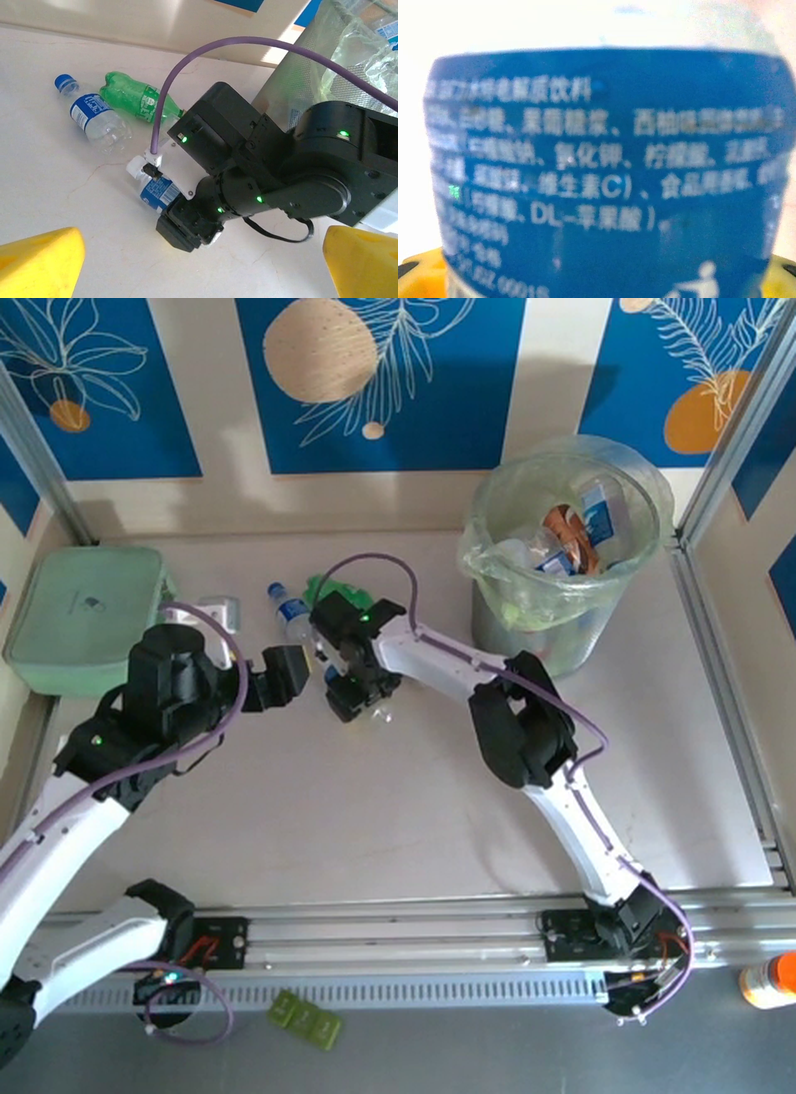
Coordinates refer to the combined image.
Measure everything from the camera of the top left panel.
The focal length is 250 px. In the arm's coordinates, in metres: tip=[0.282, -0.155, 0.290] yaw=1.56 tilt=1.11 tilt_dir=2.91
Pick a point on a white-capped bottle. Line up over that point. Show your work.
White-capped bottle: pixel (155, 189)
Going straight down, the gripper lands at: (115, 295)
Error right in the image ≈ 0.028 m
Error up in the image ≈ 0.131 m
Image right, in the arm's axes = (cos(yaw), sin(yaw)) = (cos(1.56), sin(1.56)) = (0.011, 1.000)
Image up, in the arm's axes = (-sin(yaw), cos(yaw)) = (-1.000, 0.011)
Move = error right · image right + error up · image up = 0.028 · (0.011, 1.000) + 0.131 · (-1.000, 0.011) = (-0.131, 0.029) m
New position = tip + move = (0.282, -0.155) + (-0.131, 0.029) = (0.151, -0.126) m
Length of the move = √((-0.131)² + 0.029²) = 0.134 m
Lined up to begin with (within 0.02 m)? 0.134 ≥ 0.02, so no
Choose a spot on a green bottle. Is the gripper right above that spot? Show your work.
Green bottle: pixel (134, 96)
Going straight down, the gripper lands at: (115, 295)
Error right in the image ≈ -0.029 m, after correcting for the viewing angle (in raw pixels, the point is right of the landing spot)
Error up in the image ≈ 0.281 m
Image right, in the arm's axes = (cos(yaw), sin(yaw)) = (cos(1.56), sin(1.56)) = (0.011, 1.000)
Image up, in the arm's axes = (-sin(yaw), cos(yaw)) = (-1.000, 0.011)
Move = error right · image right + error up · image up = -0.029 · (0.011, 1.000) + 0.281 · (-1.000, 0.011) = (-0.281, -0.026) m
New position = tip + move = (0.282, -0.155) + (-0.281, -0.026) = (0.001, -0.181) m
Length of the move = √((-0.281)² + (-0.026)²) = 0.282 m
Lined up (within 0.02 m)? 0.282 ≥ 0.02, so no
